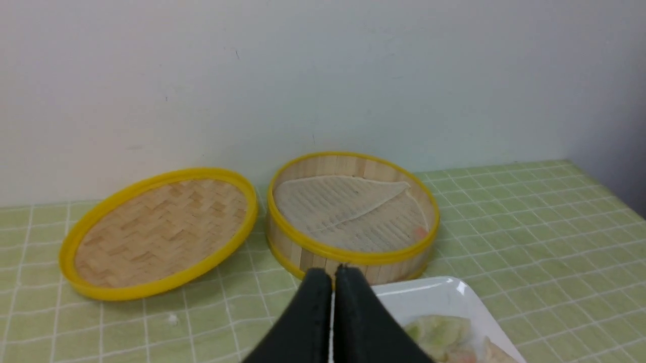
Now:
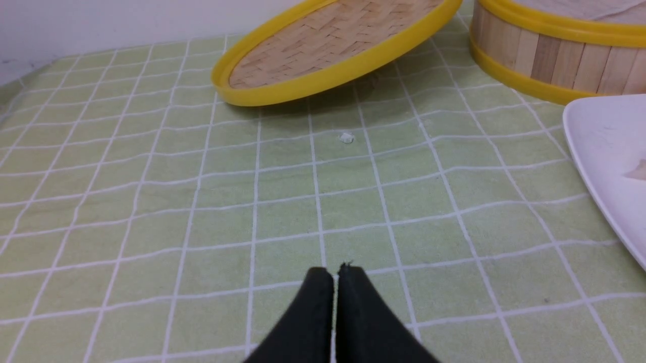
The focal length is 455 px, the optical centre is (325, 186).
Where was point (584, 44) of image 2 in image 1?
[326, 258]
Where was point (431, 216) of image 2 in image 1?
out of view
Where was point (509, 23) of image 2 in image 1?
[285, 236]
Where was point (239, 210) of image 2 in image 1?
out of view
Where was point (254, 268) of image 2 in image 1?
out of view
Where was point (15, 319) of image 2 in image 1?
out of view
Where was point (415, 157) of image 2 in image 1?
[222, 336]
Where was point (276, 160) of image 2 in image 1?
[116, 344]
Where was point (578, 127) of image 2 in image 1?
hidden
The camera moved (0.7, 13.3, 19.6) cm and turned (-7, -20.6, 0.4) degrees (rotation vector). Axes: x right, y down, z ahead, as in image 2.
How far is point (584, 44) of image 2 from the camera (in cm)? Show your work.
In image 1: (326, 258)
Lens distortion: small
With the camera's turn undone = (326, 258) rotated by (7, 20.6, -0.4) degrees = (497, 204)
Disparity in y = 204 - 44 = 160 px
Pixels from centre = 204 - 186 = 18 px
Depth = (focal length · move down - pixels from centre · move ahead) / disparity = (455 · 13.3 - 18 · 19.6) / 160 = (6051.5 - 352.8) / 160 = 5698.7 / 160 = 35.6 cm
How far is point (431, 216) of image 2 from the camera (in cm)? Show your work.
In image 1: out of view, so can't triangulate
Depth by eye ≈ 31.7 cm
